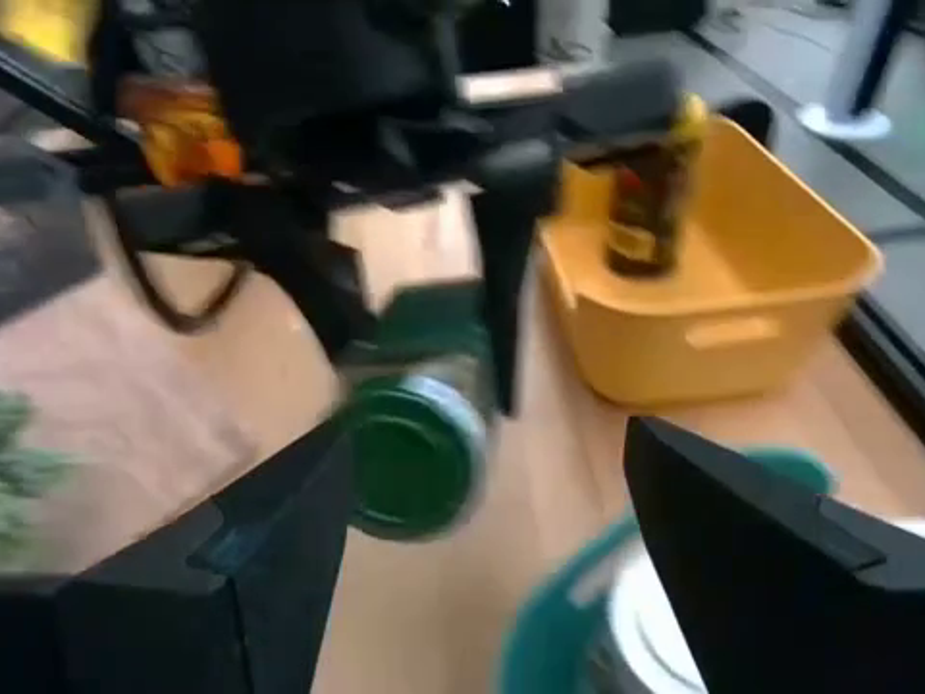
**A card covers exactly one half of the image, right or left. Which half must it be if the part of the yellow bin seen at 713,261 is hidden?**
right

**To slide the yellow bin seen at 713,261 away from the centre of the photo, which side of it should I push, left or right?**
left

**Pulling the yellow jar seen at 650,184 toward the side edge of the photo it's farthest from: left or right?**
left

